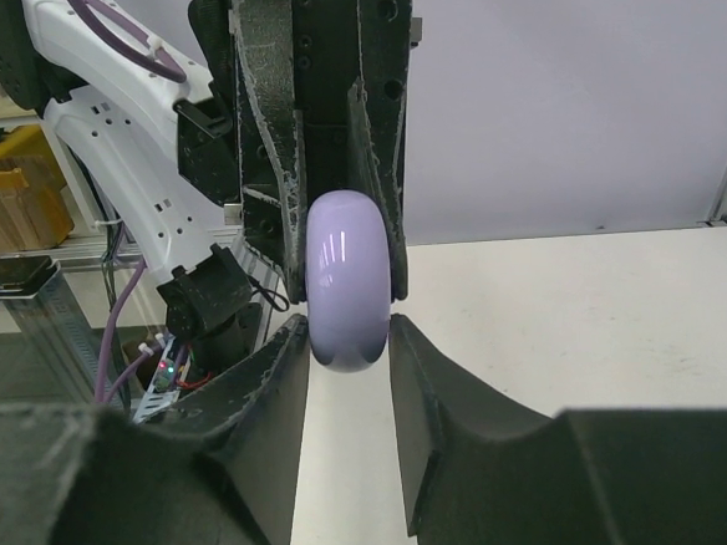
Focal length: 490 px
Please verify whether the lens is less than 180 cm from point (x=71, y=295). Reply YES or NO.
YES

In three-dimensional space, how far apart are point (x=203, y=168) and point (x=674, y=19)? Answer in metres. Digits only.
0.666

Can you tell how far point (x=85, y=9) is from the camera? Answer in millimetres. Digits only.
344

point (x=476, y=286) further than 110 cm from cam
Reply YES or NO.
NO

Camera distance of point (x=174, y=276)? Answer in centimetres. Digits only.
46.7

